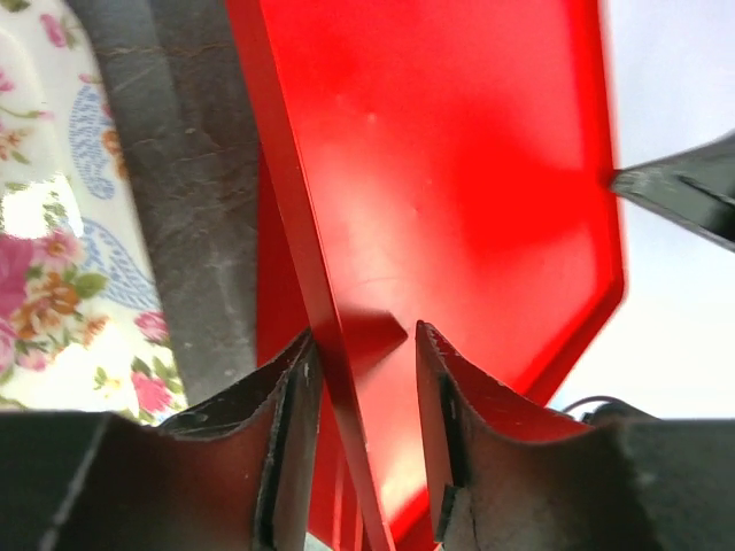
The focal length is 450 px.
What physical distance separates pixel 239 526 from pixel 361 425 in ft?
0.247

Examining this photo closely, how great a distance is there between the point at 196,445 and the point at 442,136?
15.1cm

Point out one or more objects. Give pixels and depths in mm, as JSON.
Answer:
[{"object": "flowered tray", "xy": [57, 230], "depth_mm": 133}]

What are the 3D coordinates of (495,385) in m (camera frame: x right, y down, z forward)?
(0.025, 0.022, 0.092)

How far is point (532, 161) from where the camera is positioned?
0.721 ft

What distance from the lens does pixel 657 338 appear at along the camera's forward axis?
0.673 meters

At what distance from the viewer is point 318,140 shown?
0.423 ft

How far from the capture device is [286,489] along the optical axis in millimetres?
79

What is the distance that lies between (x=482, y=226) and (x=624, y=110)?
526mm

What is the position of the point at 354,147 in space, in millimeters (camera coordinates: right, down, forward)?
(-6, -40, 138)

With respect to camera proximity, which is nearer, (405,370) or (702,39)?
(405,370)

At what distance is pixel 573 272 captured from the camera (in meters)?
0.265

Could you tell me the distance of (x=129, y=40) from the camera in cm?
14.2

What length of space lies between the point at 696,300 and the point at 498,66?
1.962 feet

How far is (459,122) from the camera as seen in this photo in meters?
0.175

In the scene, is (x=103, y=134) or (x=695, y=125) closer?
(x=103, y=134)

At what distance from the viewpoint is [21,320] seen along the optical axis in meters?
0.130

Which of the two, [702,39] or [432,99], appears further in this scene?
[702,39]
